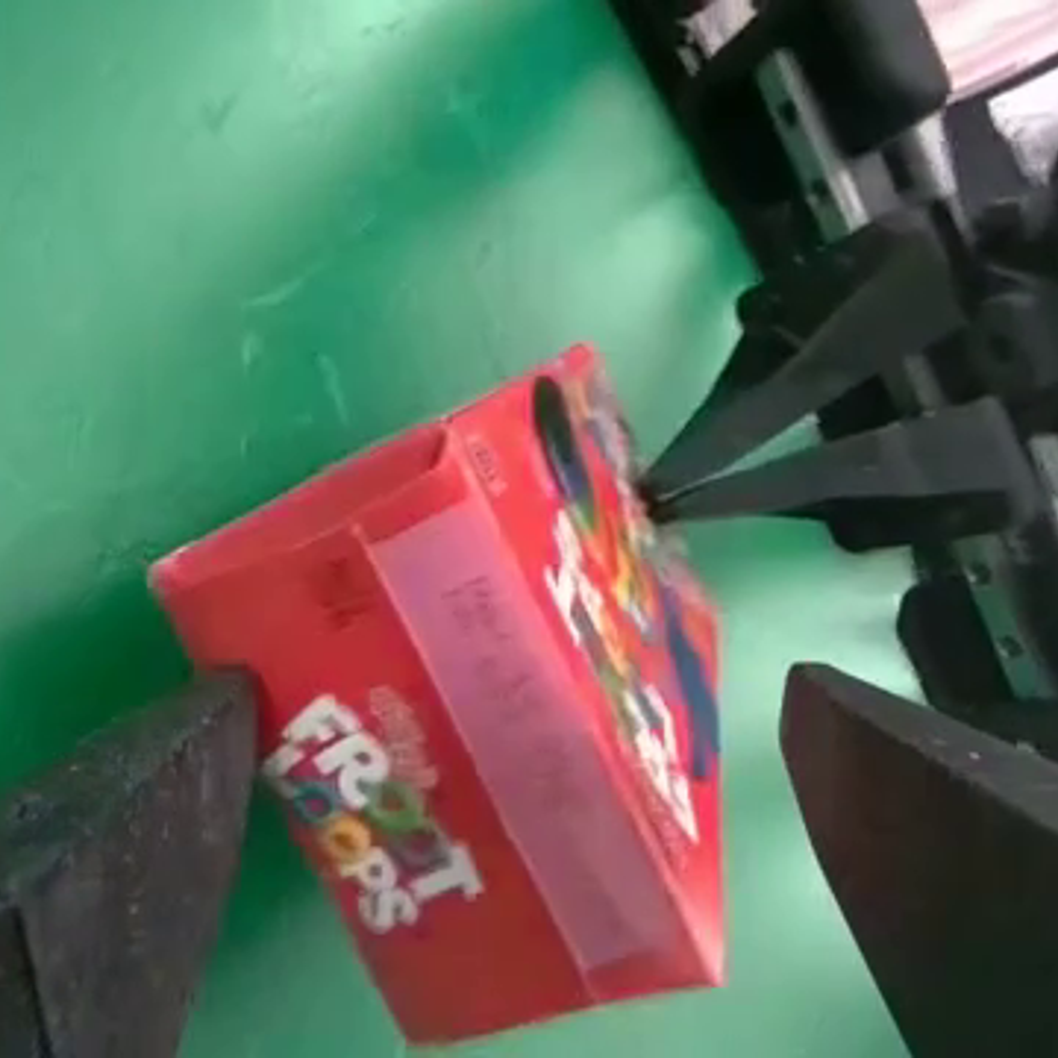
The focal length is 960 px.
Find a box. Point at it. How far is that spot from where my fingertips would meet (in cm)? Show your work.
Where the fingertips would meet: pixel (525, 704), depth ≈ 11.0 cm
Box: pixel (459, 606), depth ≈ 10.4 cm
Ahead = object depth - fingertip depth = 10.4 - 11.0 = -0.6 cm
Right of the fingertips ≈ -0.8 cm
Down from the fingertips ≈ -1.2 cm
Distance = √(ahead² + right² + down²) = √((-0.6)² + (-0.8)² + (-1.2)²) = 1.6 cm
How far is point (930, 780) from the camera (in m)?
0.079
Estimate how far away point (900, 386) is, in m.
0.213
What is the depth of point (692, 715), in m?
0.152
